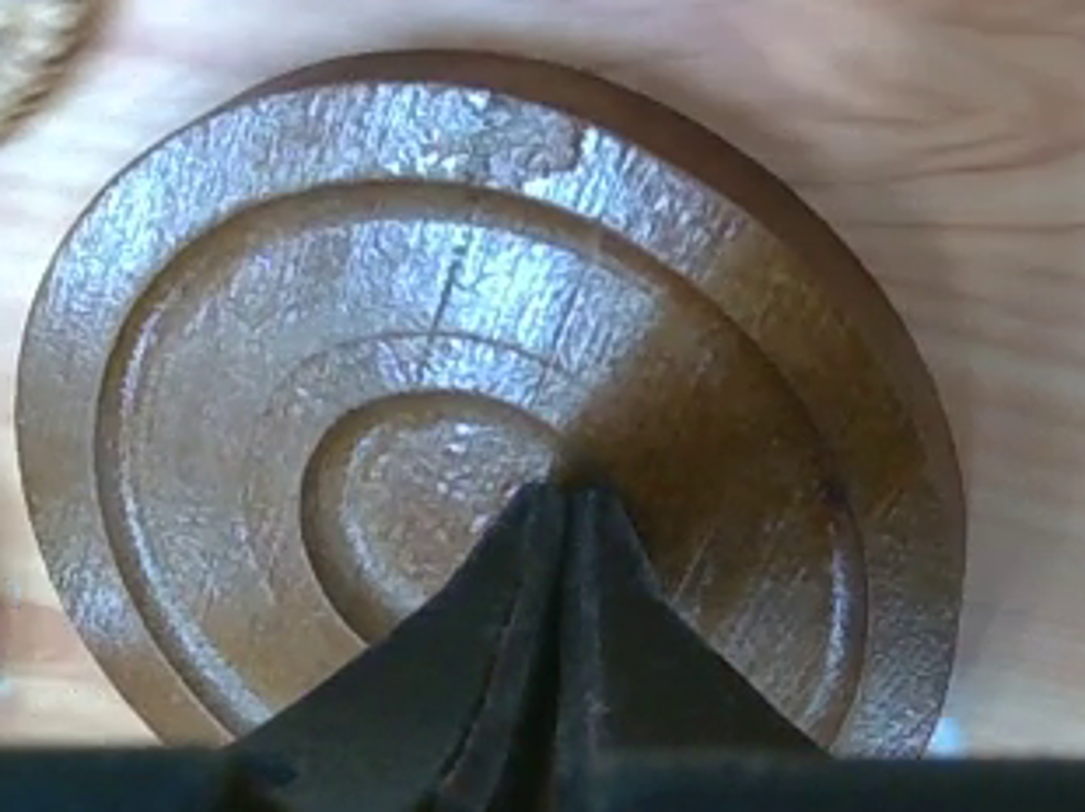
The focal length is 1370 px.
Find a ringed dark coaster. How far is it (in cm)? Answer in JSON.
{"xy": [407, 285], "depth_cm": 13.8}
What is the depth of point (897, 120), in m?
0.127
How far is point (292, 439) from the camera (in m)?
0.150
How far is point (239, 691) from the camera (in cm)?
16.7
